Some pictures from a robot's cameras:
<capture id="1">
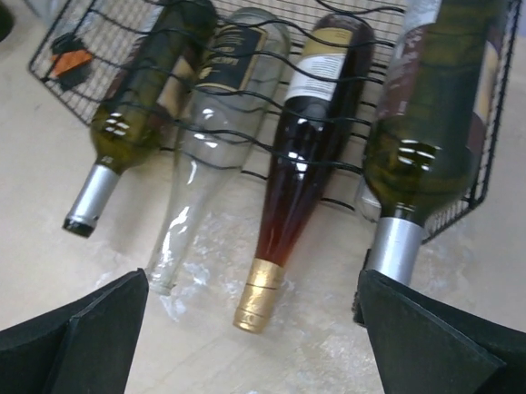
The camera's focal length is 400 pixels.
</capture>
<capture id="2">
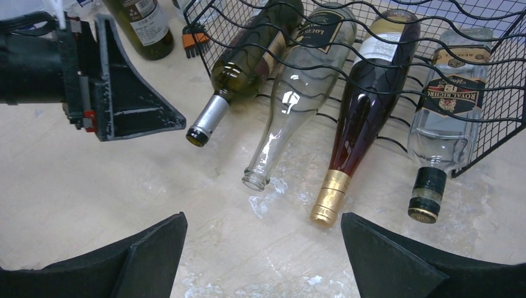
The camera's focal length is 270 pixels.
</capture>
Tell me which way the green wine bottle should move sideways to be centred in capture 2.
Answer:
right
